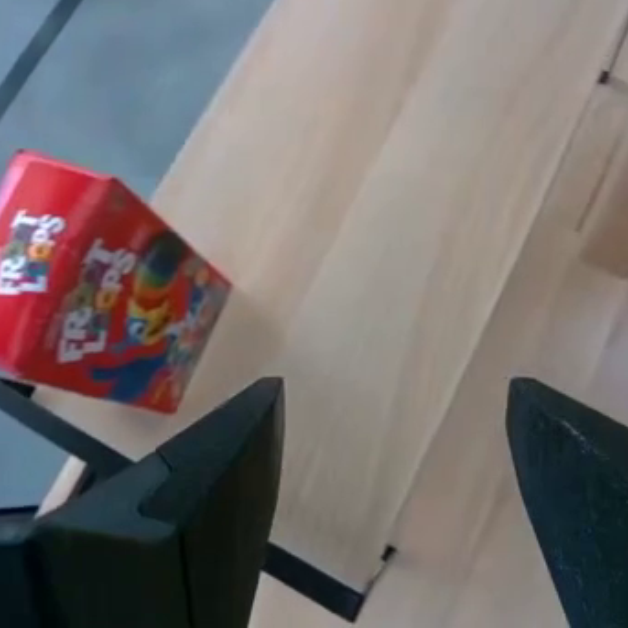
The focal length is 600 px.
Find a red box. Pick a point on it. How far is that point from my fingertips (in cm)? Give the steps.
Where the fingertips would meet: at (404, 407), depth ~ 11.0 cm
Red box: at (83, 290), depth ~ 20.0 cm
Forward = object depth - fingertip depth = 20.0 - 11.0 = 9.0 cm
Right of the fingertips ~ -10.0 cm
Down from the fingertips ~ -2.4 cm
Straight-line distance = sqrt(forward**2 + right**2 + down**2) = sqrt(9.0**2 + (-10.0)**2 + (-2.4)**2) = 13.7 cm
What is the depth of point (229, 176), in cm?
32.7
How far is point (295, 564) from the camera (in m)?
0.234
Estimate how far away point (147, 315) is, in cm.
24.0
